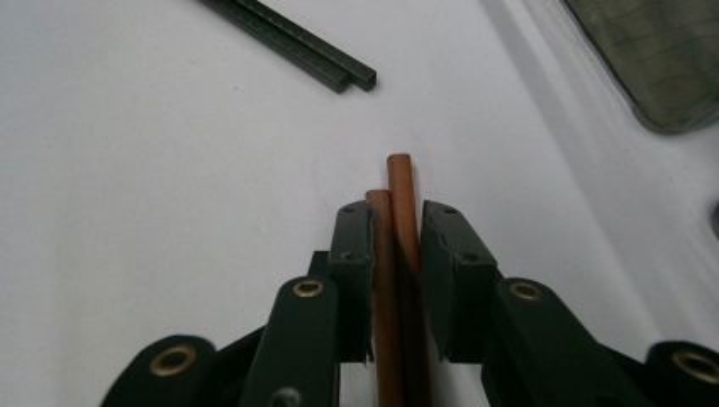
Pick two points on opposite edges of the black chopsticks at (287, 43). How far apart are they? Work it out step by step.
Actual size: about 1.2 cm
Endpoints: (281, 55), (298, 26)
Size in the image = sqrt((298 - 281)^2 + (55 - 26)^2) = 34 px
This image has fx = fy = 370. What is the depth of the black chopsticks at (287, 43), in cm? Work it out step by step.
Distance = focal length * actual size / size in the image = 370 * 1.2 / 34 = 13.1 cm
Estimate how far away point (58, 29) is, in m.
0.15
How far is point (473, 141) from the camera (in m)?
0.12
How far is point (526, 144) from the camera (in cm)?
12.2
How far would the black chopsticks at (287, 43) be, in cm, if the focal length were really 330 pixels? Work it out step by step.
Distance = focal length * actual size / size in the image = 330 * 1.2 / 34 = 11.6 cm
